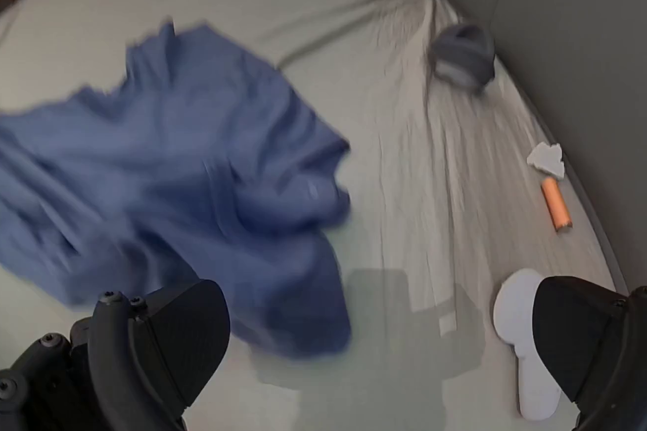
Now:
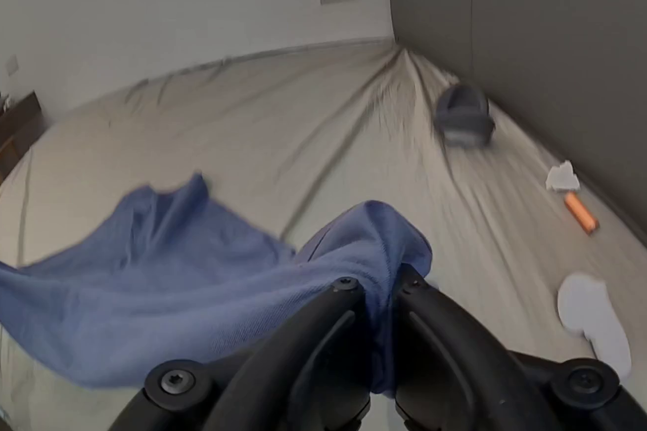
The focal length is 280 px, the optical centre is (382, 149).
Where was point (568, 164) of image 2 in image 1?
[558, 148]
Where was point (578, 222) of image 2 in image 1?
[550, 213]
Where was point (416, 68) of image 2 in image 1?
[433, 3]
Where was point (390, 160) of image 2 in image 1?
[365, 69]
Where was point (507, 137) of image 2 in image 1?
[502, 96]
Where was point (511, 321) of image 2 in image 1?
[432, 294]
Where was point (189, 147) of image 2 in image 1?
[168, 6]
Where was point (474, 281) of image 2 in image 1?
[405, 228]
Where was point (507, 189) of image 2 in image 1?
[483, 144]
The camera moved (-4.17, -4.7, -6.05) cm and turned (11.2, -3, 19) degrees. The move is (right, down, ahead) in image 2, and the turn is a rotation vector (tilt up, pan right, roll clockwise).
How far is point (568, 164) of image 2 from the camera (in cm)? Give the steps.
Match in image 1: (558, 148)
Lens distortion: too large to triangulate
Depth by eye ≈ 40.1 cm
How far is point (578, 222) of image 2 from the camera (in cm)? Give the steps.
Match in image 1: (550, 213)
Lens distortion: too large to triangulate
Depth by eye ≈ 33.5 cm
